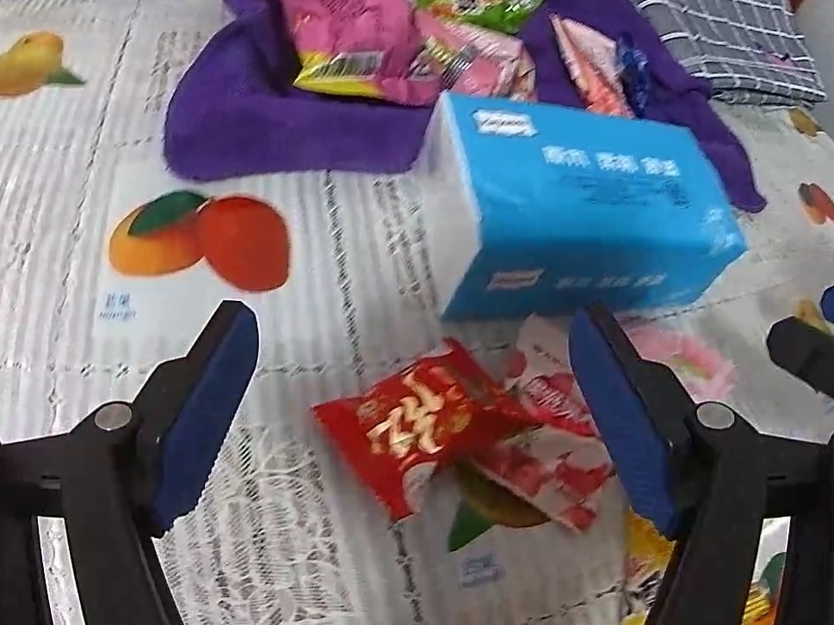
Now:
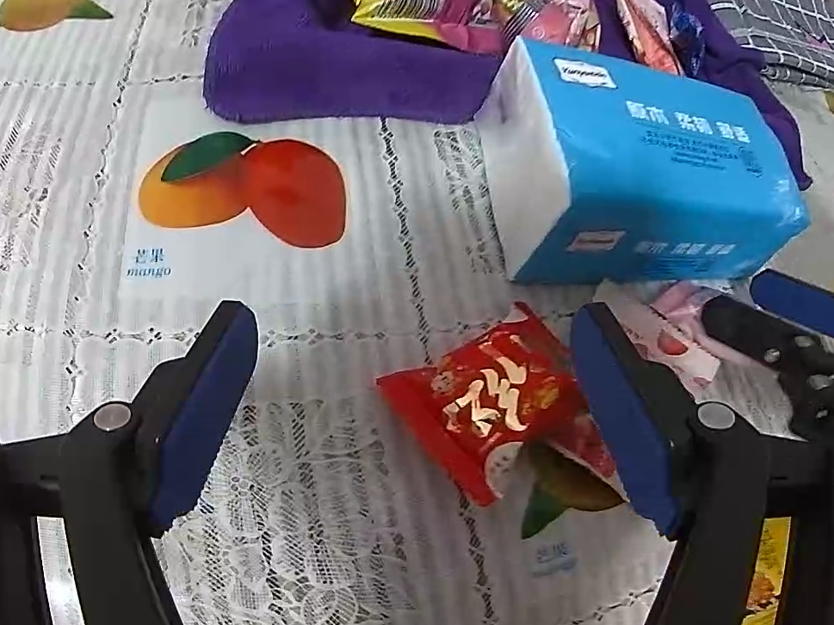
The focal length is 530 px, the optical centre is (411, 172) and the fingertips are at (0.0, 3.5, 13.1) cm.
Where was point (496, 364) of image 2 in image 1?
[415, 393]
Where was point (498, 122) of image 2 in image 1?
[429, 172]
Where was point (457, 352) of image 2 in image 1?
[382, 383]
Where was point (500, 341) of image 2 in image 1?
[421, 373]
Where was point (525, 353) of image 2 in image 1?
[444, 383]
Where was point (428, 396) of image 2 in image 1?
[355, 422]
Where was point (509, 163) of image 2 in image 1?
[439, 210]
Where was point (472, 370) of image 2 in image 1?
[393, 399]
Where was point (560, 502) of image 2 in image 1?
[487, 518]
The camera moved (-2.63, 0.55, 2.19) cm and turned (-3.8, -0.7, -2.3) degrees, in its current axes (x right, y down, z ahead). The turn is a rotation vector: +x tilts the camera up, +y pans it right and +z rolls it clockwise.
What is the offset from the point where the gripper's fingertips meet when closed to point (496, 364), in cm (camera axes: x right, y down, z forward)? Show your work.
Same point in image 1: (415, 393)
Lens distortion: small
Corrected for the turn = (415, 393) rotated by (3.8, 0.7, 2.3) degrees = (413, 353)
Disparity in x = 413 − 496 = -83 px
Pixels from centre = 413 − 411 = 2 px
Depth = (focal length × move right − pixels from centre × move ahead) ÷ disparity = (530 × (-2.63) − 2 × 2.19) ÷ (-83) = (-1393.9 − 4.38) ÷ (-83) = -1398.28 ÷ (-83) = 16.8 cm
Right of the camera ≈ 2.8 cm
Down from the camera ≈ 6.4 cm
From the fingertips = (right, down, depth) − fingertips = (2.8, 6.4, 16.8) − (0.0, 3.5, 13.1) = (2.8, 2.9, 3.7) cm
Is that point where the fingertips would close? no
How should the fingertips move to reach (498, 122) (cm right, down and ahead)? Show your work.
Same point in image 1: (429, 172)
Lens distortion: small
Corrected for the turn = (429, 172) rotated by (3.8, 0.7, 2.3) degrees = (436, 138)
Disparity in x = 436 − 498 = -62 px
Pixels from centre = 436 − 411 = 25 px
Depth = (focal length × move right − pixels from centre × move ahead) ÷ disparity = (530 × (-2.63) − 25 × 2.19) ÷ (-62) = (-1393.9 − 54.75) ÷ (-62) = -1448.65 ÷ (-62) = 23.4 cm
Right of the camera = (x − centre x) × depth ÷ focal length = (498 − 411) × 23.4 ÷ 530 = 3.8 cm
Down from the camera = (y − centre y) × depth ÷ focal length = (122 − 172) × 23.4 ÷ 530 = -2.2 cm
From the fingertips = (right, down, depth) − fingertips = (3.8, -2.2, 23.4) − (0.0, 3.5, 13.1) = (3.8, -5.7, 10.3) cm
Is that point where the fingertips would close? no
